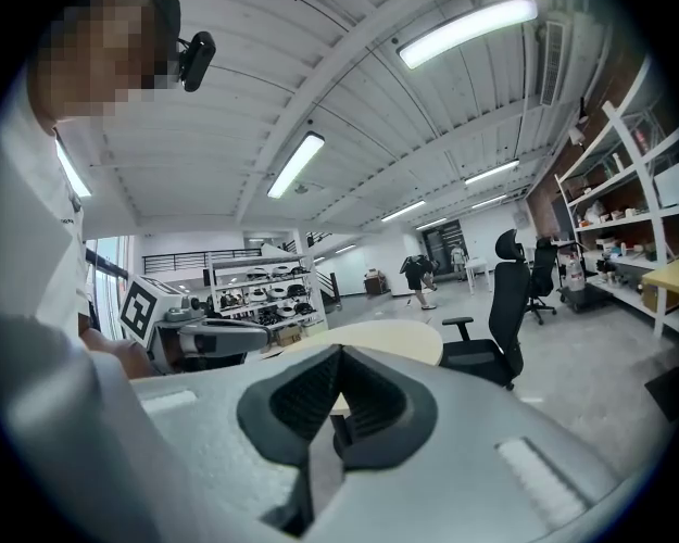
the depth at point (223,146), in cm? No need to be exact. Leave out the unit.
130
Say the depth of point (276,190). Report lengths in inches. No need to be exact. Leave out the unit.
76
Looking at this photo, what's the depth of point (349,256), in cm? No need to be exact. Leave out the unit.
523
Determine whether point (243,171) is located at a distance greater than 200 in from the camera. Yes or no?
no
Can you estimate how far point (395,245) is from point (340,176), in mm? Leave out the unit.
2881
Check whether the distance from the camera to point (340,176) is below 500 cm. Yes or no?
yes
